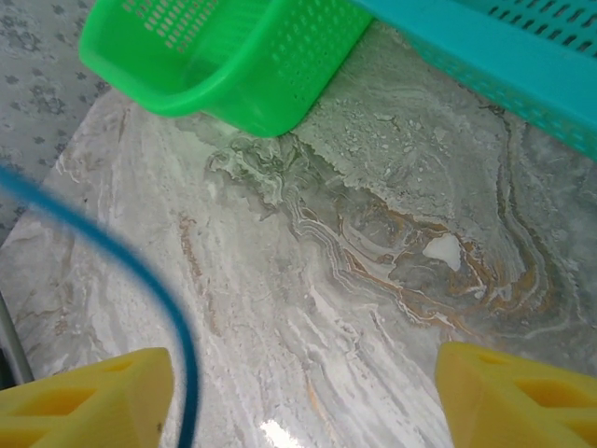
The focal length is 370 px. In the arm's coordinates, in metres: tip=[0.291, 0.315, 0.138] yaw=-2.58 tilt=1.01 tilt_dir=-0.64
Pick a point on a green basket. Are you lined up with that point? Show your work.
Green basket: pixel (252, 63)
Where the gripper would land, going straight down: (419, 383)
Gap right in the image: about -0.040 m
Gap up in the image: about 0.158 m
Image right, in the arm's axes = (cos(yaw), sin(yaw)) = (cos(-2.58), sin(-2.58)) = (-0.846, -0.533)
Image up, in the arm's axes = (-sin(yaw), cos(yaw)) = (0.533, -0.846)
Move = gap right * image right + gap up * image up = -0.040 * (-0.846, -0.533) + 0.158 * (0.533, -0.846) = (0.118, -0.112) m
Goal = tip + move = (0.291, 0.315) + (0.118, -0.112) = (0.409, 0.203) m
Length of the move = sqrt(0.118^2 + (-0.112)^2) = 0.163 m
Lined up (within 0.02 m)? 0.163 >= 0.02, so no
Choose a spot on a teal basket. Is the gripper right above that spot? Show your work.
Teal basket: pixel (525, 53)
Where the gripper would land, going straight down: (419, 383)
Gap right in the image: about 0.071 m
Gap up in the image: about 0.079 m
Image right, in the arm's axes = (cos(yaw), sin(yaw)) = (cos(-2.58), sin(-2.58)) = (-0.846, -0.533)
Image up, in the arm's axes = (-sin(yaw), cos(yaw)) = (0.533, -0.846)
Move = gap right * image right + gap up * image up = 0.071 * (-0.846, -0.533) + 0.079 * (0.533, -0.846) = (-0.018, -0.105) m
Goal = tip + move = (0.291, 0.315) + (-0.018, -0.105) = (0.273, 0.210) m
Length of the move = sqrt((-0.018)^2 + (-0.105)^2) = 0.107 m
Lined up (within 0.02 m)? 0.107 >= 0.02, so no
